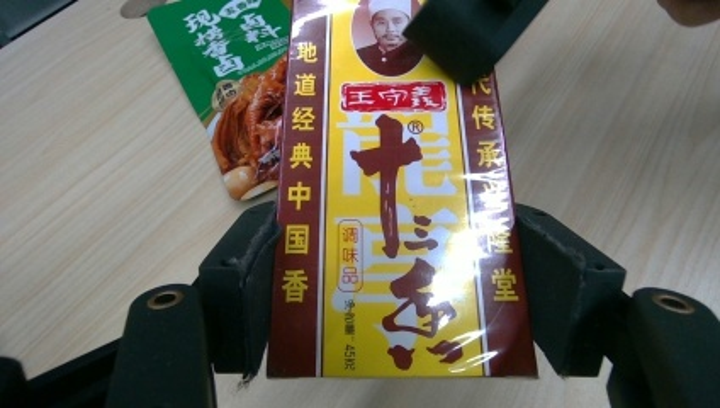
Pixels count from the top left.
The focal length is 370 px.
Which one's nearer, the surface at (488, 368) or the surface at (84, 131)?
The surface at (488, 368).

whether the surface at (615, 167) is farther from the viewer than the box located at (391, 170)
Yes.

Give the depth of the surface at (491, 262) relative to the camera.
7.7 cm.

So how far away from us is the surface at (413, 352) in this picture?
7.2 cm.

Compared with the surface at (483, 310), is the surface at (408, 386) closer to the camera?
No.

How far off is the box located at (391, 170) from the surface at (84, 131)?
28.3 cm.

